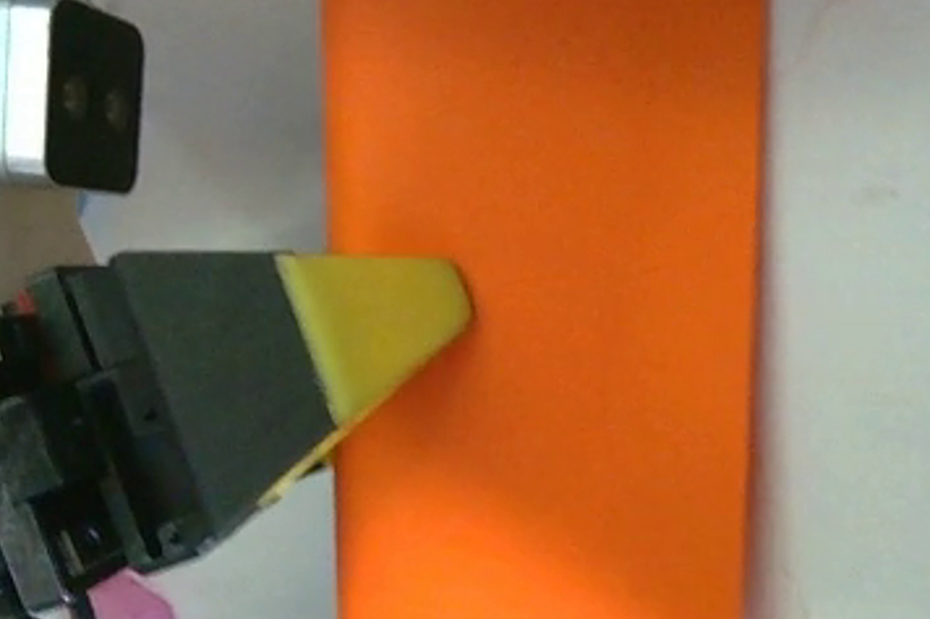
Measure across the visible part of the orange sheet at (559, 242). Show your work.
Actual span ≈ 9.2 cm
Opposite edges: (333, 242), (756, 242)
Span in pixels = 756 - 333 = 423 px
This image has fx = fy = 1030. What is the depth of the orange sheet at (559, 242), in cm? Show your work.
Distance from the camera = focal length · actual span / span in pixels = 1030 · 9.2 / 423 = 22.4 cm
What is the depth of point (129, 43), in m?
0.252
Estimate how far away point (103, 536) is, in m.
0.210
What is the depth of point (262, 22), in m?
0.341
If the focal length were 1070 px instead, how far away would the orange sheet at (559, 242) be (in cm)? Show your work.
Distance from the camera = focal length · actual span / span in pixels = 1070 · 9.2 / 423 = 23.3 cm
